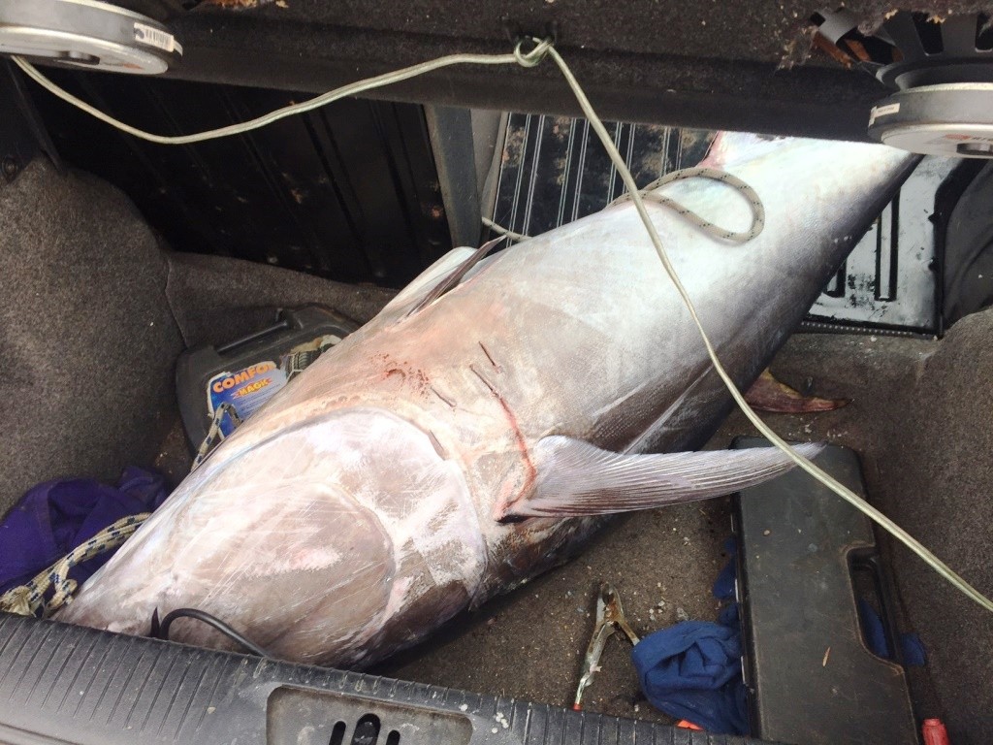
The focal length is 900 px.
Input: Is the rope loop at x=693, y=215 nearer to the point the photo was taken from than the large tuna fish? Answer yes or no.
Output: no
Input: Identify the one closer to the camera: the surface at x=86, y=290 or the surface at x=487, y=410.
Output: The surface at x=487, y=410, I think.
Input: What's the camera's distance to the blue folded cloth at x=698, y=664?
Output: I'd estimate 114.4 centimetres.
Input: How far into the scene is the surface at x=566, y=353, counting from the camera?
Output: It's 101.4 centimetres away.
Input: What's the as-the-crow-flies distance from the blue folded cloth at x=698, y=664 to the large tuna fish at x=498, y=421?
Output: They're about 45.0 centimetres apart.
